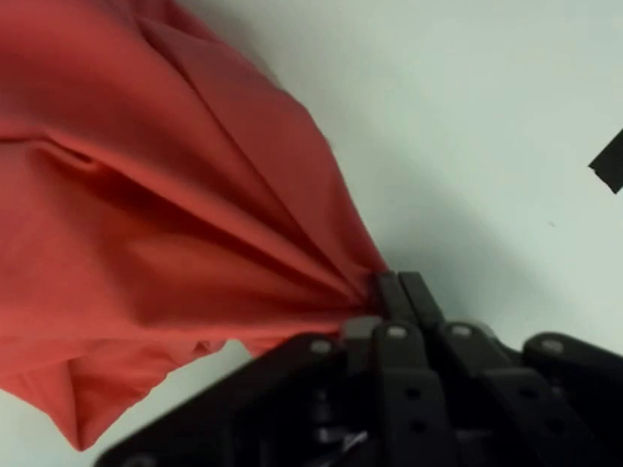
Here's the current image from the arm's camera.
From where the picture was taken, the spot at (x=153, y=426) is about 94 millimeters away.
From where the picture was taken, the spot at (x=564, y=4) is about 337 millimeters away.
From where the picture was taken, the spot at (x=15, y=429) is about 366 millimeters away.
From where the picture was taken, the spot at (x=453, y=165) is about 375 millimeters away.
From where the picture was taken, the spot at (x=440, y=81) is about 335 millimeters away.
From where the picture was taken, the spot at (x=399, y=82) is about 325 millimeters away.
